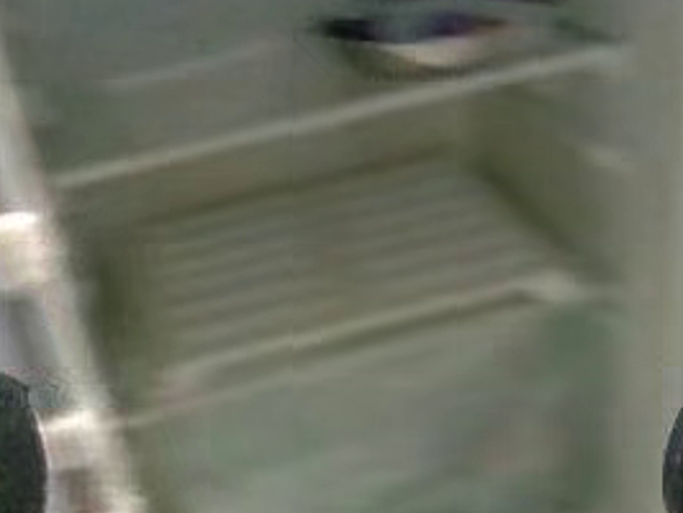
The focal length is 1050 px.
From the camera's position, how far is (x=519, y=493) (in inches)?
33.70

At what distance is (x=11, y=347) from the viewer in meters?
0.55

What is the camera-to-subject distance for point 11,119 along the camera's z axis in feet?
1.82

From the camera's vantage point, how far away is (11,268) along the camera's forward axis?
0.53 m

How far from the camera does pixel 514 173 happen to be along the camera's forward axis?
0.89 m

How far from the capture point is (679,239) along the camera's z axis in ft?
2.24

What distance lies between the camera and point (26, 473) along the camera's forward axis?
9.7cm

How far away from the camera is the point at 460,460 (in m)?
0.82
